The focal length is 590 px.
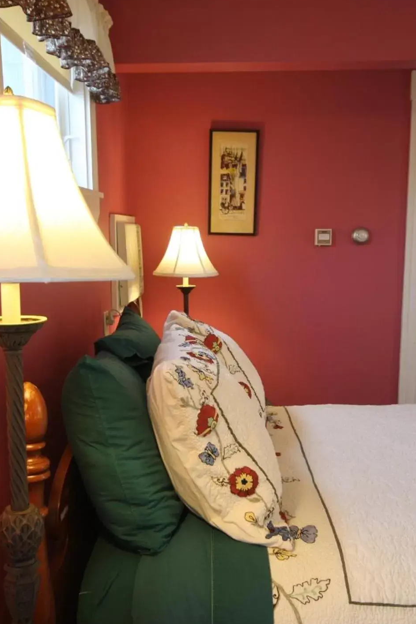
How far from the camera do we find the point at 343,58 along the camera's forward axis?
8.14 feet

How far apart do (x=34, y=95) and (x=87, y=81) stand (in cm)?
23

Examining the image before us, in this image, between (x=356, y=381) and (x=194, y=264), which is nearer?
(x=194, y=264)

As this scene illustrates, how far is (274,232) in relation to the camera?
10.5 feet

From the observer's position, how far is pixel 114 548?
4.17 ft

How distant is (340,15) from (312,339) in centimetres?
156

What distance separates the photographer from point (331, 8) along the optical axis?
247 centimetres

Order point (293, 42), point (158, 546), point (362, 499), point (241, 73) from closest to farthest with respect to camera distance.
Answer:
point (158, 546), point (362, 499), point (293, 42), point (241, 73)

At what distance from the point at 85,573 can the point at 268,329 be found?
2.15 metres

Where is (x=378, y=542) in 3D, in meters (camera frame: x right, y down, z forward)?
(0.37, 0.50, 1.26)

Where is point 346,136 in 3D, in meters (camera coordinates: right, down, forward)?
(0.72, -0.91, 3.15)

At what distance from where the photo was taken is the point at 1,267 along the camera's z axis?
694 millimetres

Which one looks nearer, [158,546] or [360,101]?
[158,546]

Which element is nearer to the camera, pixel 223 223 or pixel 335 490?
pixel 335 490

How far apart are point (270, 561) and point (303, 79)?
2605 mm

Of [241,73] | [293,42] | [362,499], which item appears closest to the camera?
[362,499]

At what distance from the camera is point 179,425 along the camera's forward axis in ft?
4.14

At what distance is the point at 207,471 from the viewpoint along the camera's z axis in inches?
49.4

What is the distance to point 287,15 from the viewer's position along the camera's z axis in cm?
248

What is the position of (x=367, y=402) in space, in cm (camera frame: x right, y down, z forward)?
(89, 51, 330)

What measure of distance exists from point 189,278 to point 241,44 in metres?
1.16

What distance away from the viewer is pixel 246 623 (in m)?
1.08

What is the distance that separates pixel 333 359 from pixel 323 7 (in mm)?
1702
